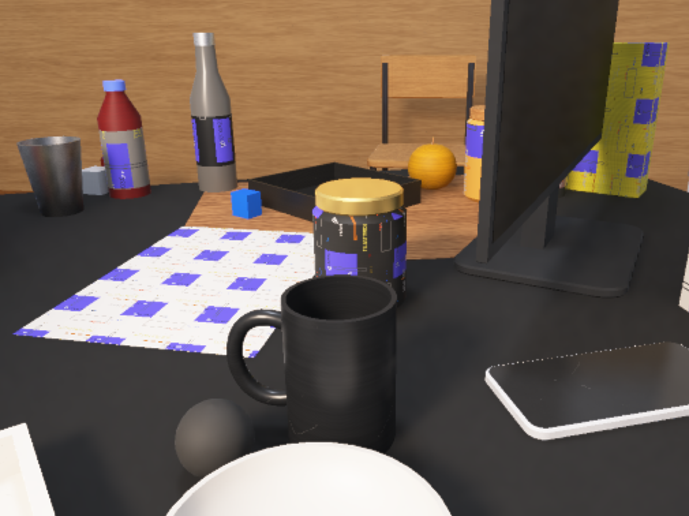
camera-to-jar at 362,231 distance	48.3 cm
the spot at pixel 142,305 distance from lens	55.2 cm
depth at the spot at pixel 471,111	82.9 cm
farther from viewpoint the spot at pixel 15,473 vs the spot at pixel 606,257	the spot at pixel 606,257
